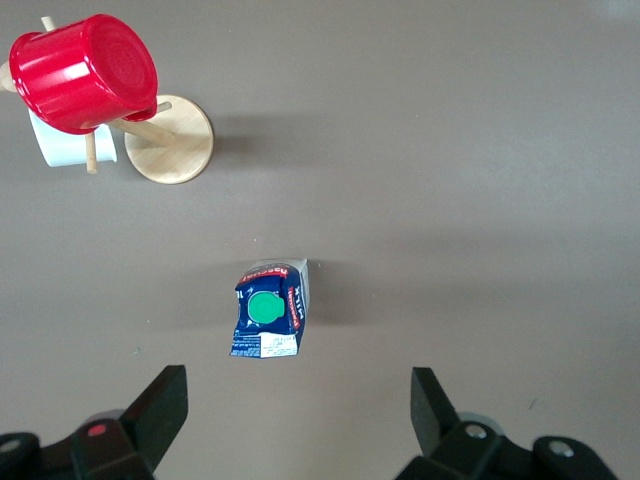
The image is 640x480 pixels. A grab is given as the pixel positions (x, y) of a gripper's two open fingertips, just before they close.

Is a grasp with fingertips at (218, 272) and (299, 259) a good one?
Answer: No

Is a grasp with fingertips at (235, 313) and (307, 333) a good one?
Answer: Yes

